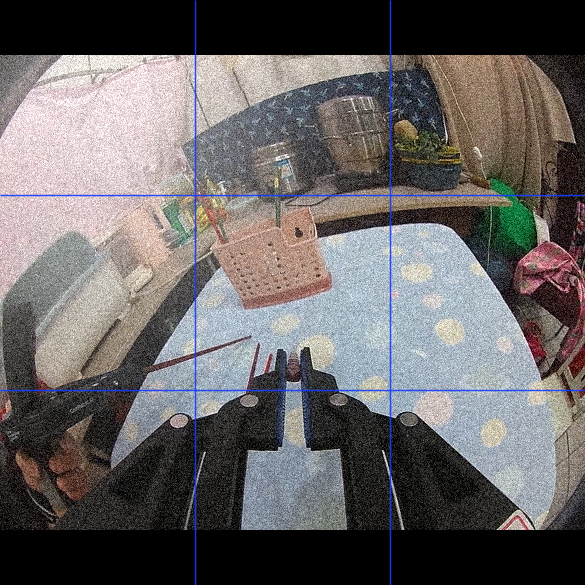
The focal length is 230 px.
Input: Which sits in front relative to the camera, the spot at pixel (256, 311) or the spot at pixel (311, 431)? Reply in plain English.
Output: Going with the spot at pixel (311, 431).
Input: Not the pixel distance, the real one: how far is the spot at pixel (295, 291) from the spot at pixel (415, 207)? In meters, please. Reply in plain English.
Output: It comes to 0.448 m.
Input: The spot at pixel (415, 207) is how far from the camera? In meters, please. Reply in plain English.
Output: 0.547 m or so.
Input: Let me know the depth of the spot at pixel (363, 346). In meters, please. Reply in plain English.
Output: The depth is 0.297 m.
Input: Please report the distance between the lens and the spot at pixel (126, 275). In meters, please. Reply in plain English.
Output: Its depth is about 0.607 m.
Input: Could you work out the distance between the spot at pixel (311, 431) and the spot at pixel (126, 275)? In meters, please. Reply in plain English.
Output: That's roughly 0.797 m.
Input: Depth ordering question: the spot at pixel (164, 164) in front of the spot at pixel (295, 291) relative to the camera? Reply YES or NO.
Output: NO.
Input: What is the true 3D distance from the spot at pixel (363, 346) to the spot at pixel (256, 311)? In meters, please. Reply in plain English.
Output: About 0.223 m.
